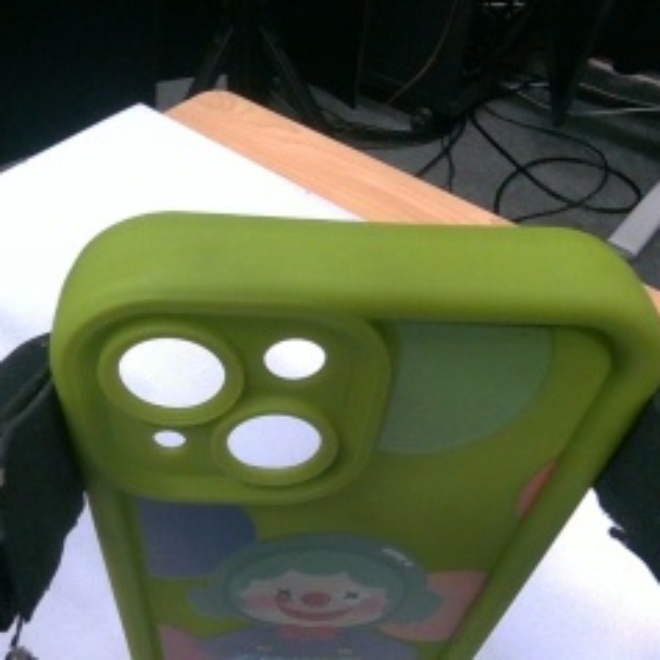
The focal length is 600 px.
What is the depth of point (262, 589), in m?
0.102
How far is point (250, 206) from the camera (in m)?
0.456
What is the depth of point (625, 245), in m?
1.339
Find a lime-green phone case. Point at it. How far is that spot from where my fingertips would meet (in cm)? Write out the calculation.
Where the fingertips would meet: pixel (321, 360), depth ≈ 11.2 cm
Lime-green phone case: pixel (353, 389), depth ≈ 7.4 cm
Ahead = object depth − fingertip depth = 7.4 − 11.2 = -3.8 cm
Right of the fingertips ≈ 0.1 cm
Down from the fingertips ≈ 0.1 cm
Distance = √(ahead² + right² + down²) = √((-3.8)² + 0.1² + 0.1²) = 3.8 cm
